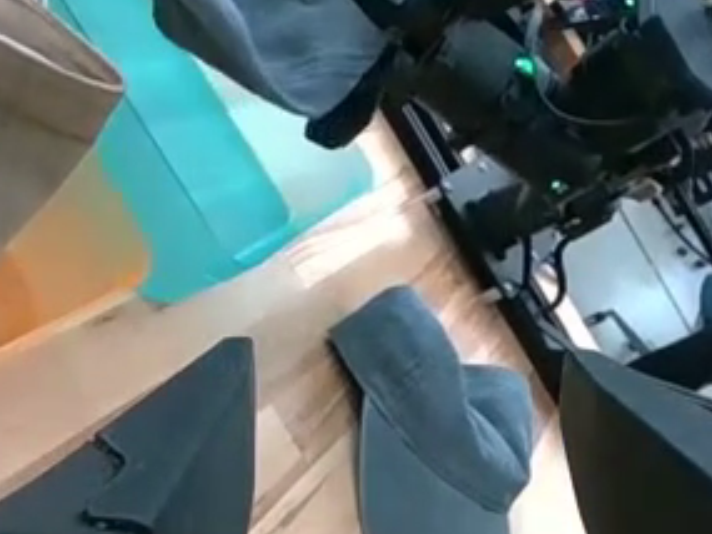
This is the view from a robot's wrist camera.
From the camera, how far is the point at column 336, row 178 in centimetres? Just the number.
65.0

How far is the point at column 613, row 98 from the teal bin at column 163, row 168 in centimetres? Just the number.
22.1

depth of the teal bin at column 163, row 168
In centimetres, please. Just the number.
39.3

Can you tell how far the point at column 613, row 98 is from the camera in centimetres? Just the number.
38.9

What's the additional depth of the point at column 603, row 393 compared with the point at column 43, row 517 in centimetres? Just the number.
3.5

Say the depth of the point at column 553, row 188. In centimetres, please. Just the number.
44.6

